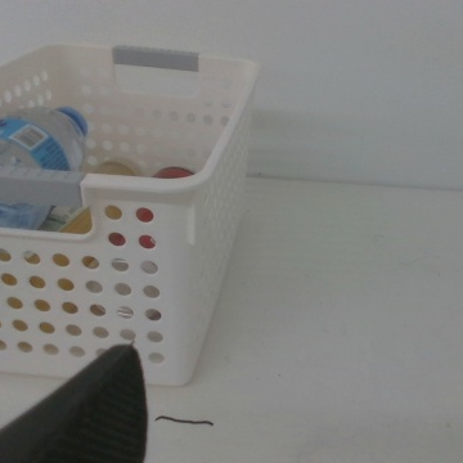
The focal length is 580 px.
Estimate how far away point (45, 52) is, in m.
0.485
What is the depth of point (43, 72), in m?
0.480
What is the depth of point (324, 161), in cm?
65.1
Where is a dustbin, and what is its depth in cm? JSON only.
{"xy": [48, 296], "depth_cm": 32.2}
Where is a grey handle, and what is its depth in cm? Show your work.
Location: (156, 59)
Endpoints: (112, 54), (199, 62)
Apparent span = √((199 − 112)² + (62 − 54)²) = 87 px
Physical span ≈ 7.6 cm
Distance from the camera = focal length × physical span / apparent span = 580 × 7.6 / 87 = 50.7 cm
